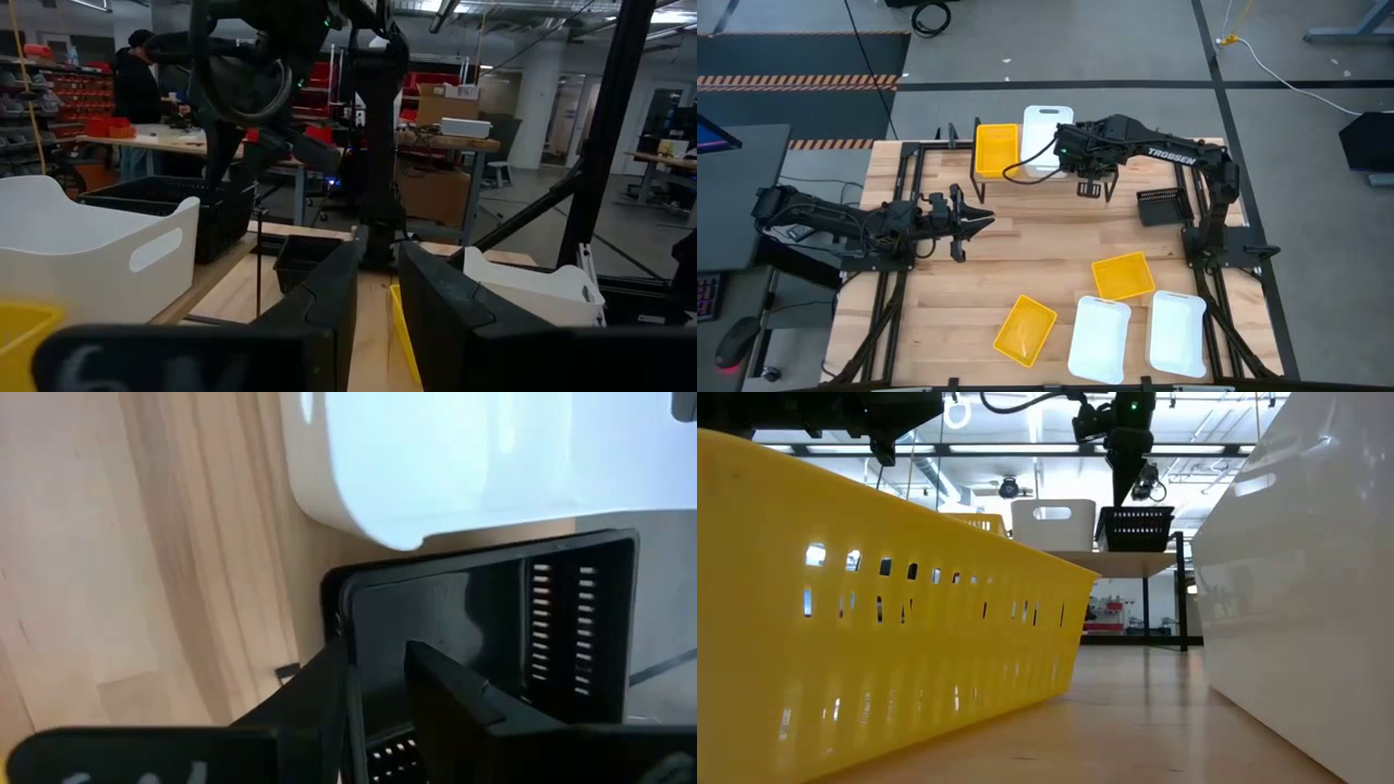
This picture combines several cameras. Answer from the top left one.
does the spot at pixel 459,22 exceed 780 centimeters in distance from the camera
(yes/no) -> no
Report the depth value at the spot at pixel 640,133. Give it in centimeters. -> 467.9 centimeters
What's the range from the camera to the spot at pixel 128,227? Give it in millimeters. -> 342 millimeters
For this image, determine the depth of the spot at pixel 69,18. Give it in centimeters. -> 437.2 centimeters
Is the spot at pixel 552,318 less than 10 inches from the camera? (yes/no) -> no
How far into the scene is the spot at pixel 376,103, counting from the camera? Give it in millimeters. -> 577 millimeters
